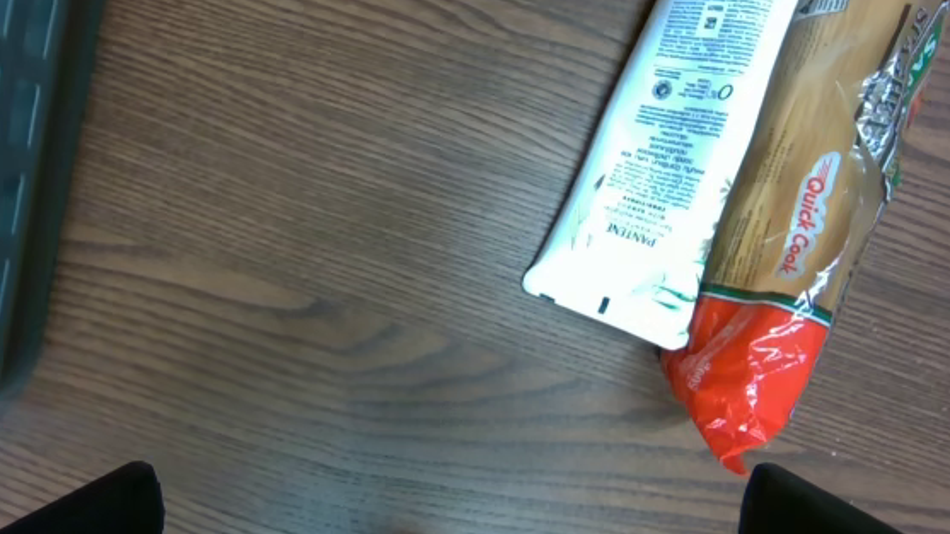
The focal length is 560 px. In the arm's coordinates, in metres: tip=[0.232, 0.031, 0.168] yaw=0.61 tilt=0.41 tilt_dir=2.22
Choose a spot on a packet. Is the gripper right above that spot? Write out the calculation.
Packet: at (817, 181)
Where the gripper would land: (447, 351)
Error right in the image ≈ 0.141 m
Error up in the image ≈ 0.074 m
Image right, in the arm's axes = (cos(yaw), sin(yaw)) = (cos(0.61), sin(0.61)) = (0.820, 0.573)
Image up, in the arm's axes = (-sin(yaw), cos(yaw)) = (-0.573, 0.820)
Move = error right × image right + error up × image up = 0.141 × (0.820, 0.573) + 0.074 × (-0.573, 0.820) = (0.073, 0.141) m
Goal = tip + move = (0.232, 0.031) + (0.073, 0.141) = (0.305, 0.172) m
Distance to move = √(0.073² + 0.141²) = 0.159 m
Lined up (within 0.02 m)? 0.159 ≥ 0.02, so no
